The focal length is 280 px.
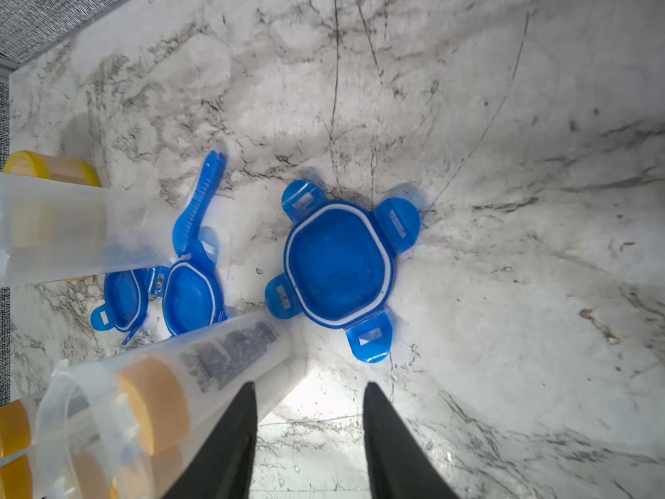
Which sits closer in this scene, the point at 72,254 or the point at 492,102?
the point at 492,102

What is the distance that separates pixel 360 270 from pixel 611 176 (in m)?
0.14

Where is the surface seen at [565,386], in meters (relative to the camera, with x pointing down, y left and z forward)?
(0.068, -0.124, 0.162)

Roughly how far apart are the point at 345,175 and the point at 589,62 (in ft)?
0.47

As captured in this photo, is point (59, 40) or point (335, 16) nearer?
point (335, 16)

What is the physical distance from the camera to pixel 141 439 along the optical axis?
4.53 inches

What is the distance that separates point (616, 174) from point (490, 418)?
0.14 metres

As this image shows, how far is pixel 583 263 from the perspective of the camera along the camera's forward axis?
157mm

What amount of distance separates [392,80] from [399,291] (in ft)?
0.45

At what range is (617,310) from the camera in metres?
0.15

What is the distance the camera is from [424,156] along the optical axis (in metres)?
0.19

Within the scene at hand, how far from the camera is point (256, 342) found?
0.641 feet

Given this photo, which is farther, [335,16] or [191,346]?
[335,16]

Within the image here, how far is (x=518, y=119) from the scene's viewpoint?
0.17 meters

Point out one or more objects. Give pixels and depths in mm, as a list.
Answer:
- blue lid (338, 264): 211 mm

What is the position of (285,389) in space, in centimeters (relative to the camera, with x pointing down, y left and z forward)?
(10.3, 3.8, 22.1)

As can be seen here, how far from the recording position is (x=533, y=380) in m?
0.17

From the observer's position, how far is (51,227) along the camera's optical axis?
0.605ft
